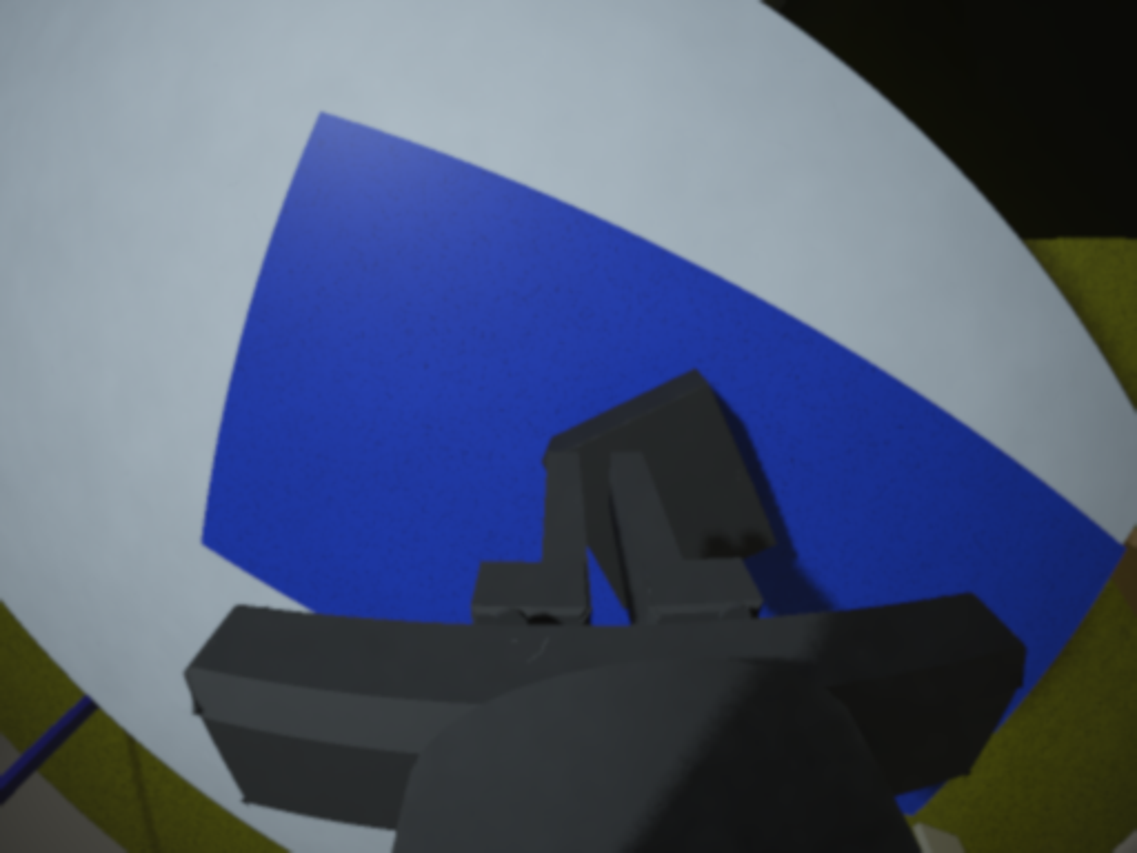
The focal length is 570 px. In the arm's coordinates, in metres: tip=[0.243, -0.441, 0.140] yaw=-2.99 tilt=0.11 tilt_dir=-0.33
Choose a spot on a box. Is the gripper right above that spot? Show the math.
Box: at (680, 472)
Where the gripper would land: (603, 388)
Offset right in the image ≈ 0.037 m
Offset up in the image ≈ -0.029 m
Image right, in the arm's axes = (cos(yaw), sin(yaw)) = (cos(-2.99), sin(-2.99)) = (-0.989, -0.151)
Image up, in the arm's axes = (-sin(yaw), cos(yaw)) = (0.151, -0.989)
Move = offset right * image right + offset up * image up = 0.037 * (-0.989, -0.151) + (-0.029) * (0.151, -0.989) = (-0.041, 0.023) m
New position = tip + move = (0.243, -0.441) + (-0.041, 0.023) = (0.202, -0.418) m
Distance to move = sqrt((-0.041)^2 + 0.023^2) = 0.047 m
Lined up (within 0.02 m)? 0.047 >= 0.02, so no
